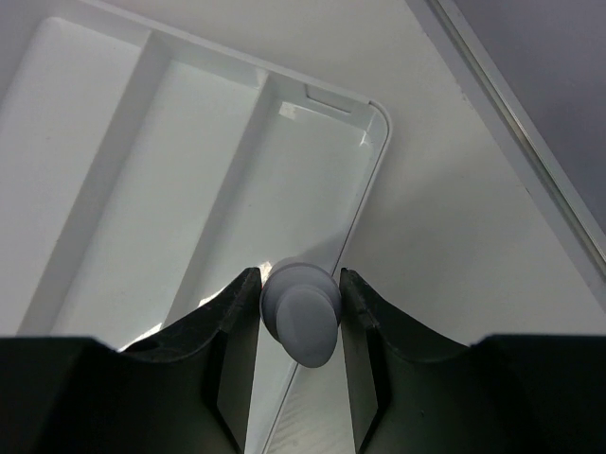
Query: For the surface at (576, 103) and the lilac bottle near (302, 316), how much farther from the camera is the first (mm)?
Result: 124
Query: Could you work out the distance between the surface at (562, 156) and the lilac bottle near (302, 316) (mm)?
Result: 246
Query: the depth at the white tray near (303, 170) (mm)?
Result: 251
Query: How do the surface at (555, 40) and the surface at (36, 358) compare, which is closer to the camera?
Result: surface at (36, 358)
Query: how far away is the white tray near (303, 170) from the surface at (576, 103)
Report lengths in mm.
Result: 185
